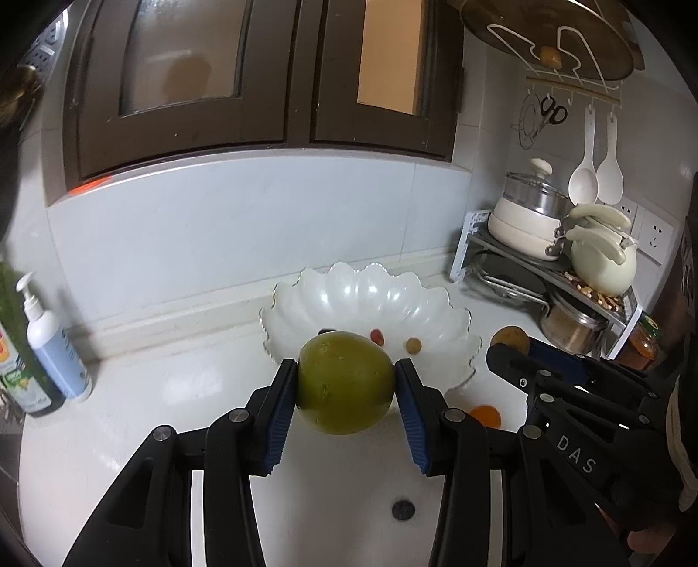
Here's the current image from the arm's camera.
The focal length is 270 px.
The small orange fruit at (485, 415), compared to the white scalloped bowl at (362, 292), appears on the right side in the image.
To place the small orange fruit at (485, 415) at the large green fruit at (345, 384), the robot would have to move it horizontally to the left in the image.
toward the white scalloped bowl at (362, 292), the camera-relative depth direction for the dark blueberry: farther
